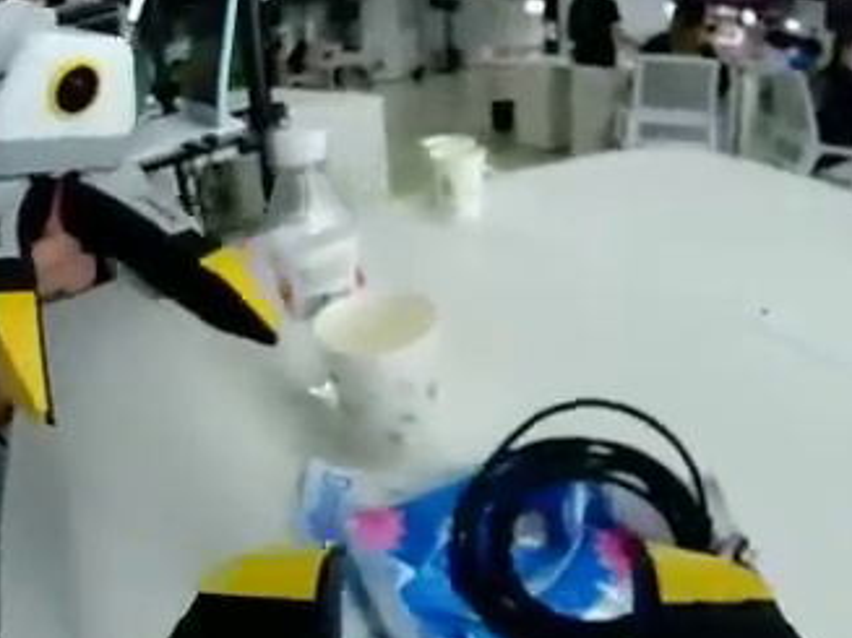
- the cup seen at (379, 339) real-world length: 9.7 centimeters
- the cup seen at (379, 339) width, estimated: 5.6 centimeters
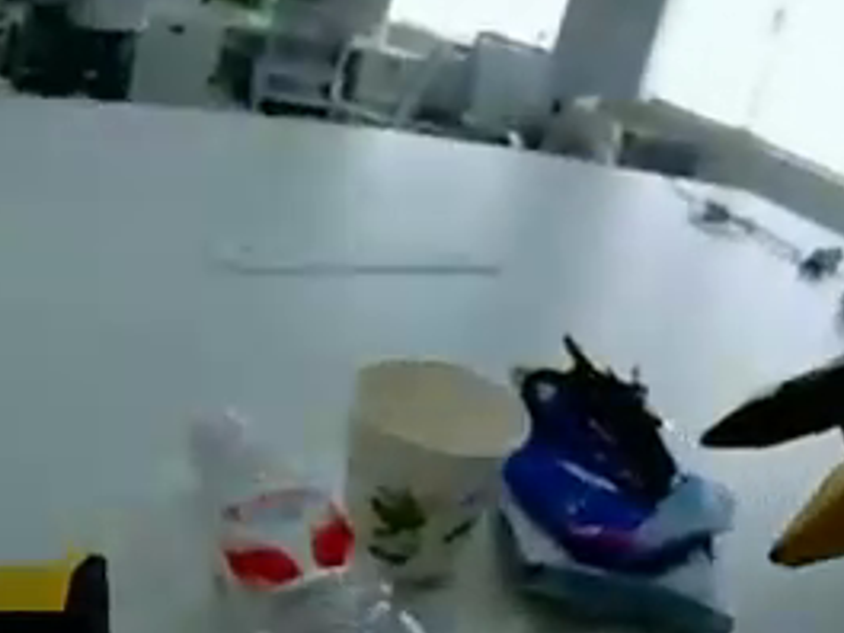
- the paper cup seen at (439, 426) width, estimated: 5.9 centimeters
